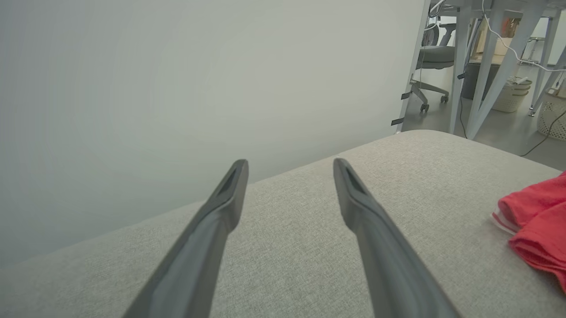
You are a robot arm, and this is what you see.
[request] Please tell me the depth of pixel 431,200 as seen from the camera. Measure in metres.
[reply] The range from the camera to pixel 431,200 is 0.297 metres.
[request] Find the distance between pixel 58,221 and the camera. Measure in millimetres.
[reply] The camera sees pixel 58,221 at a depth of 433 millimetres.
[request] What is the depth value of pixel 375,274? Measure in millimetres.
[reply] Pixel 375,274 appears at a camera distance of 66 millimetres.
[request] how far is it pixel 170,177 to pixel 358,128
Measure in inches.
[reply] The segment joining pixel 170,177 and pixel 358,128 has a length of 22.8 inches.
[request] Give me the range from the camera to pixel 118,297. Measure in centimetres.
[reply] In this image, the depth of pixel 118,297 is roughly 19.7 centimetres.
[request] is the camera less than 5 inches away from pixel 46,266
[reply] no
